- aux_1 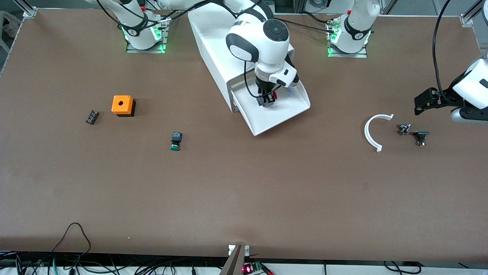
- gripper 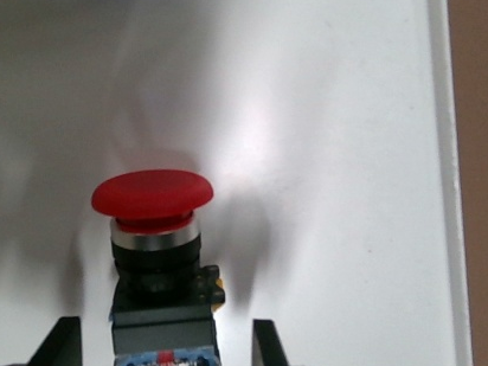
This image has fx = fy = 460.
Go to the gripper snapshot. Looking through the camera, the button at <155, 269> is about 14.3 centimeters away.
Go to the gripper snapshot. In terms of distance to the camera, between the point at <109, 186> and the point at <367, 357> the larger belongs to the point at <367, 357>.
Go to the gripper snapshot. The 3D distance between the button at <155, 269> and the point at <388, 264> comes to 9.6 centimeters.
